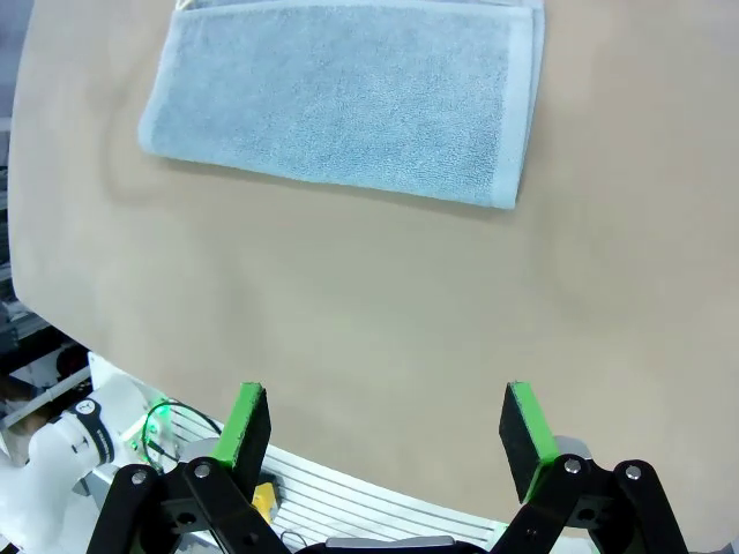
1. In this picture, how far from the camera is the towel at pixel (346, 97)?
31.8cm, roughly.
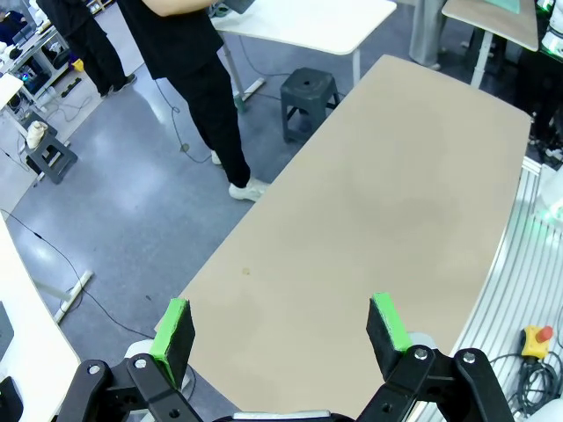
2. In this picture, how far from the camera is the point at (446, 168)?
78.6cm, roughly.
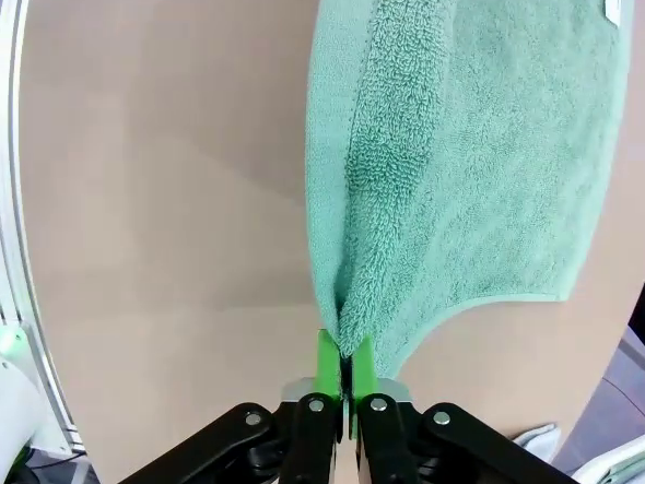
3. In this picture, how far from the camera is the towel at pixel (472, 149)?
24.2cm, roughly.
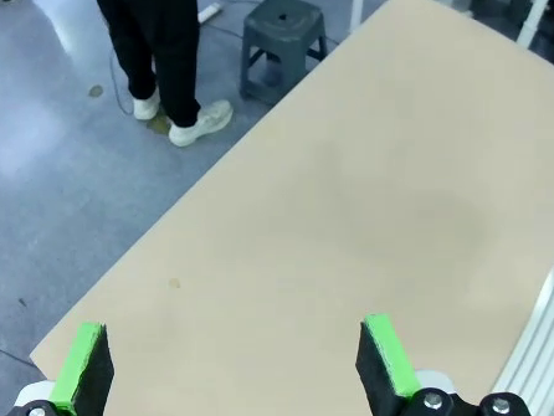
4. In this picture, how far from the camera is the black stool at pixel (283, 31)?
166.0cm, roughly.
